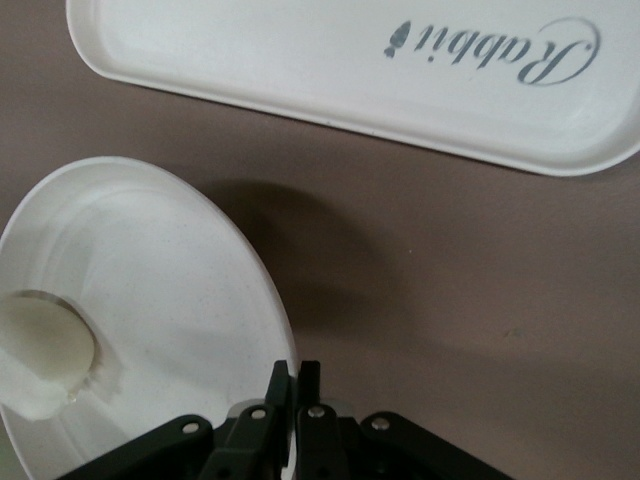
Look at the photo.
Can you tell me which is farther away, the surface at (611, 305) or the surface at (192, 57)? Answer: Between the surface at (192, 57) and the surface at (611, 305), the one that lies farther from the camera is the surface at (192, 57).
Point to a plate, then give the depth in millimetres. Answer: (169, 300), 209 mm
